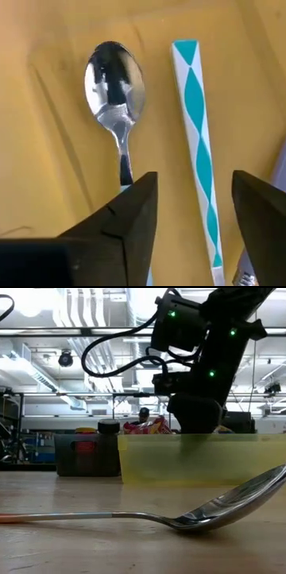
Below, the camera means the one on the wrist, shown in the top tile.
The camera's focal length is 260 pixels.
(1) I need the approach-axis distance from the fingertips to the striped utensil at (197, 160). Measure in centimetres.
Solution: 3cm
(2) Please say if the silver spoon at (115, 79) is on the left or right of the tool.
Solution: Left
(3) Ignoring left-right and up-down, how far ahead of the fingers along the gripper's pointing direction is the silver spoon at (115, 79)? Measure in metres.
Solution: 0.03m
